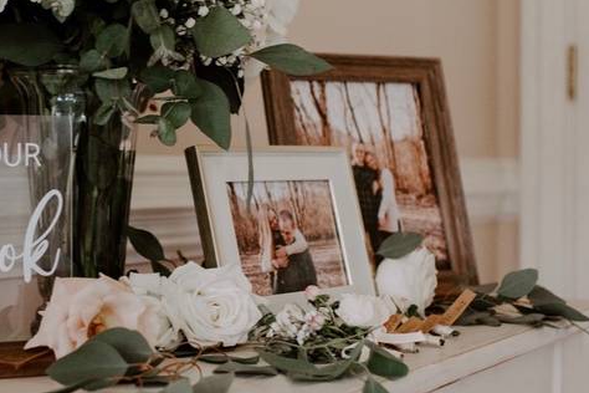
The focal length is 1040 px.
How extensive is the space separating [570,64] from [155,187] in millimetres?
1191

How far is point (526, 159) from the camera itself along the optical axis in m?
2.23

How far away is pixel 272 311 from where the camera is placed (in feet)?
3.45

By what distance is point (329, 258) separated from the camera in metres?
1.16

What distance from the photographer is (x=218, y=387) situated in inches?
29.4

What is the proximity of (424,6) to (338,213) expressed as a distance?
90 cm

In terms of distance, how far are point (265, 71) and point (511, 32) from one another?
49.6 inches

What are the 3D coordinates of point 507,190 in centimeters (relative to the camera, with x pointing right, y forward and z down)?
(44, 223, -1)

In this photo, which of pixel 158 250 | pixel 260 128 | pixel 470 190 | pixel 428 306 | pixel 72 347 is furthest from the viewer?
pixel 470 190

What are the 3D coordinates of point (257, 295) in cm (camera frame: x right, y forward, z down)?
(-4, 105, 10)

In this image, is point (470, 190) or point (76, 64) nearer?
point (76, 64)

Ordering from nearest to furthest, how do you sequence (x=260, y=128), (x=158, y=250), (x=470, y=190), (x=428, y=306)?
(x=158, y=250) → (x=428, y=306) → (x=260, y=128) → (x=470, y=190)

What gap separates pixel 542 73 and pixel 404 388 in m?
1.46

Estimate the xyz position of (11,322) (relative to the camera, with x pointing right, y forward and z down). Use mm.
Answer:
(-230, 827, 103)

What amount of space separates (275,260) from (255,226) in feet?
0.14

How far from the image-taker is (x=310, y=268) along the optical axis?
1.13 meters

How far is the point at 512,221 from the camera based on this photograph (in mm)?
2282

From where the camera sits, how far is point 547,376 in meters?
1.29

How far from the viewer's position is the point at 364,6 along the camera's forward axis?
179 centimetres

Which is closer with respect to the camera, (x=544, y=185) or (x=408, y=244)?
(x=408, y=244)

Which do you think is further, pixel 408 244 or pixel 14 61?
pixel 408 244

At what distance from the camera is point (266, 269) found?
1077 mm

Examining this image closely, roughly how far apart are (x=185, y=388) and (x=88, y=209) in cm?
29
